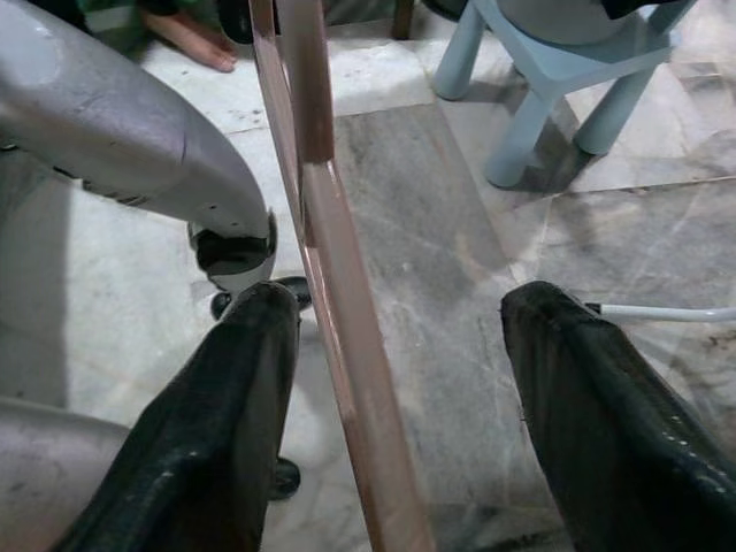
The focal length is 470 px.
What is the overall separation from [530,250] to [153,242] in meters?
0.743

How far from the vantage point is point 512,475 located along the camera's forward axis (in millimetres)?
771

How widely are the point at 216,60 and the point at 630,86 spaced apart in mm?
889

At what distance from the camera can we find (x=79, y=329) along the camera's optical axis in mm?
836

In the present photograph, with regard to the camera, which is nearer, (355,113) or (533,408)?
(533,408)

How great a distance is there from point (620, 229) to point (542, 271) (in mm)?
209

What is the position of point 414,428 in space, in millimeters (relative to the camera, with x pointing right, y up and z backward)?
(75, -266, -791)

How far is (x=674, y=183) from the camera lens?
3.357 feet

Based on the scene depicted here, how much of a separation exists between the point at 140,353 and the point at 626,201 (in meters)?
1.009

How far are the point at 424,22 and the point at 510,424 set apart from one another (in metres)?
0.973

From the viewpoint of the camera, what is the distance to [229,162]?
40.8 centimetres

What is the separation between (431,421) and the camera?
2.612 feet

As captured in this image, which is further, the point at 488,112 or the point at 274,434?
the point at 488,112

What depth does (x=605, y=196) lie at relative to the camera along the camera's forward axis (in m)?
0.998

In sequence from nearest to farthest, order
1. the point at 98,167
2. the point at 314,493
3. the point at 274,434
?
the point at 274,434
the point at 98,167
the point at 314,493

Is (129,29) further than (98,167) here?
Yes

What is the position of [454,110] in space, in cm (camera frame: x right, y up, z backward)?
(19.3, 36.5, -106.5)

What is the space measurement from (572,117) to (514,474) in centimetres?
78.9

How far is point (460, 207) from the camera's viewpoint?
960 mm

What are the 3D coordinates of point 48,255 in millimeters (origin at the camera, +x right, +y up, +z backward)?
(-616, 30, -892)

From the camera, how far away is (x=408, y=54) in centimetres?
112.9

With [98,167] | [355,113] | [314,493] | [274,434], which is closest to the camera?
[274,434]

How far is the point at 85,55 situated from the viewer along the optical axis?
287mm
